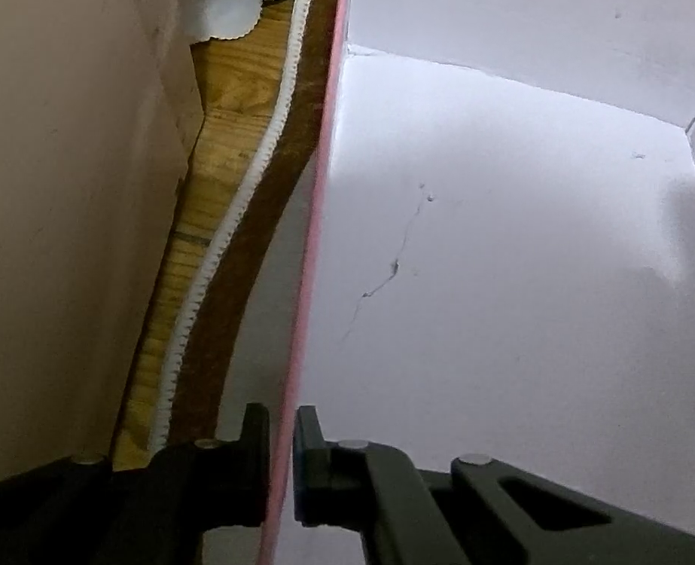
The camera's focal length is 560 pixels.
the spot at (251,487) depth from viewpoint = 0.091 m
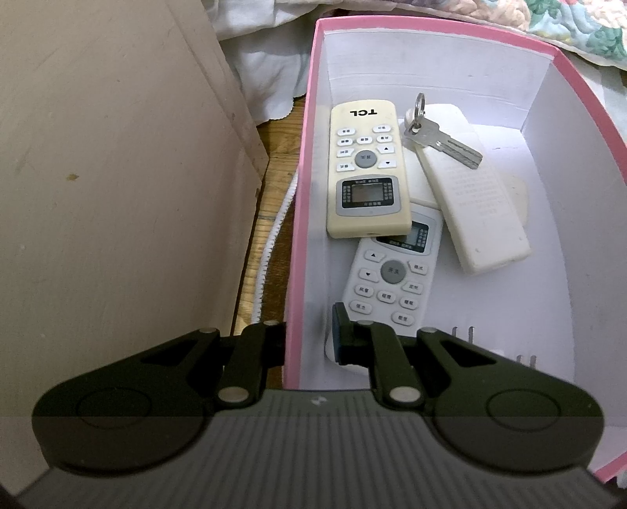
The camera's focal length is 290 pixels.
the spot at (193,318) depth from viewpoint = 0.154 m
